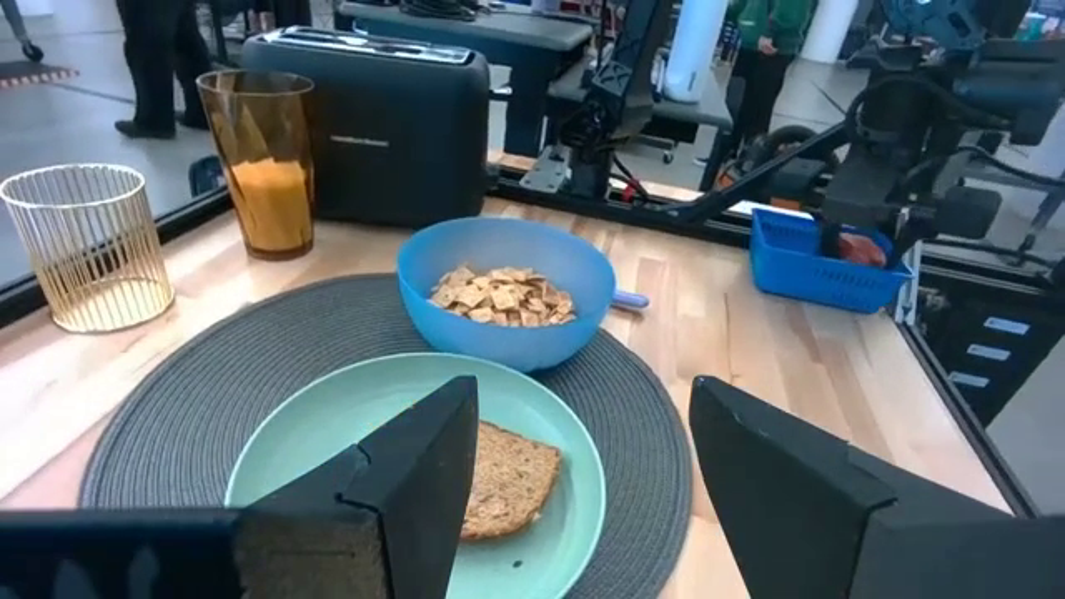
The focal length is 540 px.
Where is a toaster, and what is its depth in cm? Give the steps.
Position in the image: (388, 120)
Edge pixels: (357, 222), (369, 36)
Size in the image = √((369 − 357)² + (222 − 36)²) = 186 px
Actual size ≈ 19.1 cm
Depth = focal length × actual size ÷ size in the image = 540 × 19.1 ÷ 186 = 55.5 cm
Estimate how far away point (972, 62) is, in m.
0.42
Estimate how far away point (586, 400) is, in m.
0.40
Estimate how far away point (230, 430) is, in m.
0.34
